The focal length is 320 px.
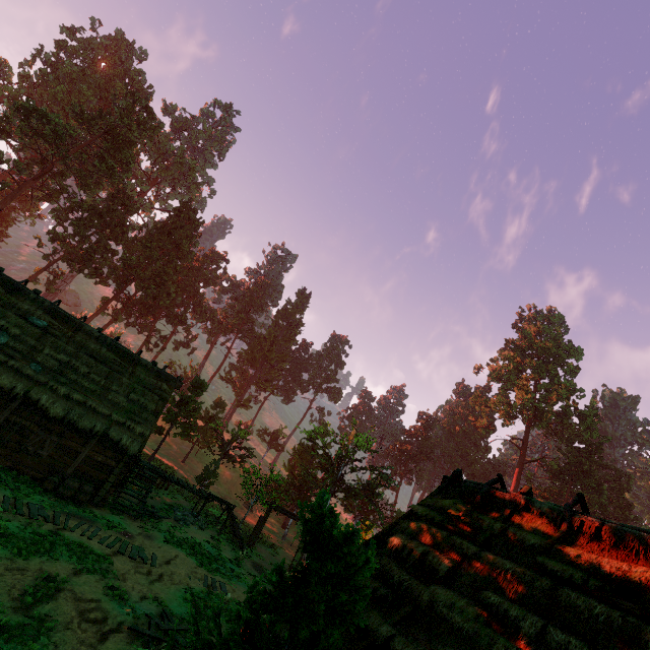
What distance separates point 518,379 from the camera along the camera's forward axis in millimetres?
57375

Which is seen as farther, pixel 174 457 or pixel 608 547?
pixel 174 457

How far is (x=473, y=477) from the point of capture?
59375mm

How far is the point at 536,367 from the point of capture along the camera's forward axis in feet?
189

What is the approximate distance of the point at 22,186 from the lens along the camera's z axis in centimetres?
3619

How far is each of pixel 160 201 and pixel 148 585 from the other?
226 ft

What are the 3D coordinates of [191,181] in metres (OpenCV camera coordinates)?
(-23.22, -24.98, 56.50)

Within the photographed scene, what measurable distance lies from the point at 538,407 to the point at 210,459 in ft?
163

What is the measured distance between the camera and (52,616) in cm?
884

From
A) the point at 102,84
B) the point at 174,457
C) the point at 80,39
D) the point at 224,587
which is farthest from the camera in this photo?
the point at 80,39

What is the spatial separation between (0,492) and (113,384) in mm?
7289

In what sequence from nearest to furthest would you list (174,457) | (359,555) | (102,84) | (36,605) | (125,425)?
(359,555) → (36,605) → (125,425) → (174,457) → (102,84)

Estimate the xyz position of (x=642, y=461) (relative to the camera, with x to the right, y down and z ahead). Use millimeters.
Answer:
(70312, 30263, 72000)

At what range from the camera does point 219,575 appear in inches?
660

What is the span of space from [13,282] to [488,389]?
71791mm

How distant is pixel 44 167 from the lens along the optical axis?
38.7 metres

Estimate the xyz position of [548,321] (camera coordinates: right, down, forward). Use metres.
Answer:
(43.07, -0.68, 62.50)

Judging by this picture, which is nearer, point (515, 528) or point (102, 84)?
point (515, 528)

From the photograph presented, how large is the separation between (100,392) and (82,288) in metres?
77.2

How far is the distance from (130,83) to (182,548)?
6838 centimetres

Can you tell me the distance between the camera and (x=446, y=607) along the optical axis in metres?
5.80

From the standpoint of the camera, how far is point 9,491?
1384 centimetres

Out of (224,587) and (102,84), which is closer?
(224,587)
